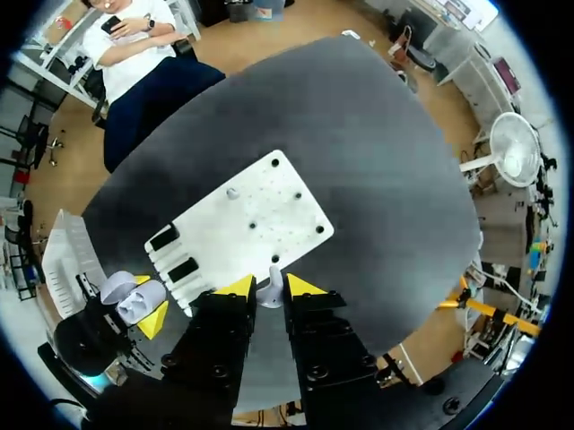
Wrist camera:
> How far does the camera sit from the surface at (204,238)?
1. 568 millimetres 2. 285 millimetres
2. 285 millimetres
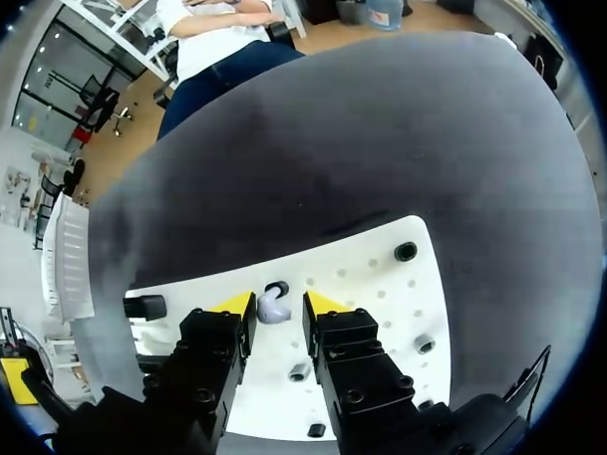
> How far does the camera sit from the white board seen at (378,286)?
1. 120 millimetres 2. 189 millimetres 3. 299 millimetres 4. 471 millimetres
1. 120 millimetres
